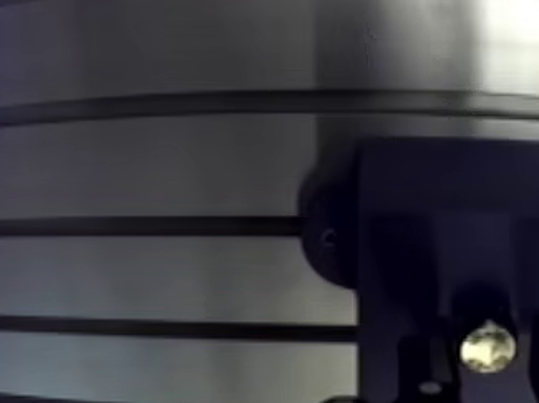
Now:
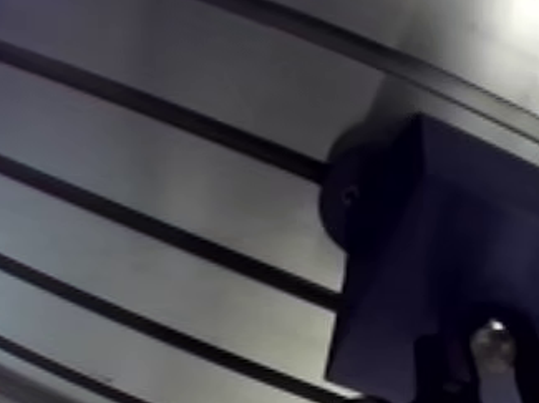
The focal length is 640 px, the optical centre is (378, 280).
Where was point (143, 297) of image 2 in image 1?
[182, 391]
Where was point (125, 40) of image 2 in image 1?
[65, 179]
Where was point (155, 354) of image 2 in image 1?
out of view
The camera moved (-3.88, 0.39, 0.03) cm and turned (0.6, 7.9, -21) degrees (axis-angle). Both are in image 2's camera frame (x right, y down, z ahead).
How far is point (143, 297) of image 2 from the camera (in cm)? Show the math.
In image 1: (182, 391)
Lens distortion: too large to triangulate
Depth ≈ 27.0 cm
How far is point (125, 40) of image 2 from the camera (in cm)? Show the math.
In image 1: (65, 179)
Lens distortion: too large to triangulate
Depth ≈ 21.6 cm
